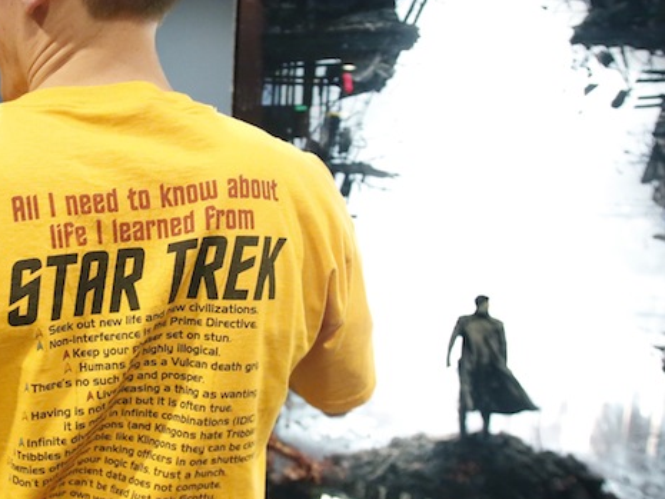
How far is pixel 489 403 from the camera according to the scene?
1606mm

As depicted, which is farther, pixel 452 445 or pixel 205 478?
pixel 452 445

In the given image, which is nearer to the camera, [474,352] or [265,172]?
[265,172]

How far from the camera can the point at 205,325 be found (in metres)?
0.60

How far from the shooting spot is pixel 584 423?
1.54 m

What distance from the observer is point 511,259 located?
1.53 metres

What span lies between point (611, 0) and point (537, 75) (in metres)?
0.21

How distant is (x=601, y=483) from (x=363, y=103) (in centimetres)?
105

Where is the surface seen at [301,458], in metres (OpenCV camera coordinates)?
(-0.10, 0.58, 1.77)

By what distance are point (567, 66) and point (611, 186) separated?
0.28 meters

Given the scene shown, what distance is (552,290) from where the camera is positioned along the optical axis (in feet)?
4.97

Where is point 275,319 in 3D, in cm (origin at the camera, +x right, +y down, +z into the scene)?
(-6, 7, 64)

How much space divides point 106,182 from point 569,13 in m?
1.24

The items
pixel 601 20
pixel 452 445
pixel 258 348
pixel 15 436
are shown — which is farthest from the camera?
pixel 452 445

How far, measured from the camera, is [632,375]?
1.49m

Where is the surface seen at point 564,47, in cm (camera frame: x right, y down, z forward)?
(51, -46, 143)

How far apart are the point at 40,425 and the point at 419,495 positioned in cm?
133

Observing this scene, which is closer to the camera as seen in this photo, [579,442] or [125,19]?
[125,19]

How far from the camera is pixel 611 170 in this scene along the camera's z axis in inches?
56.7

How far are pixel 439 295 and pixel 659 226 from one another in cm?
50

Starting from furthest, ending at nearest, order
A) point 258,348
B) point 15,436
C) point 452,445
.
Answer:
point 452,445
point 258,348
point 15,436

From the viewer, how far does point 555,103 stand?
145cm

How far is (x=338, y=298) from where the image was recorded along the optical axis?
2.44 ft
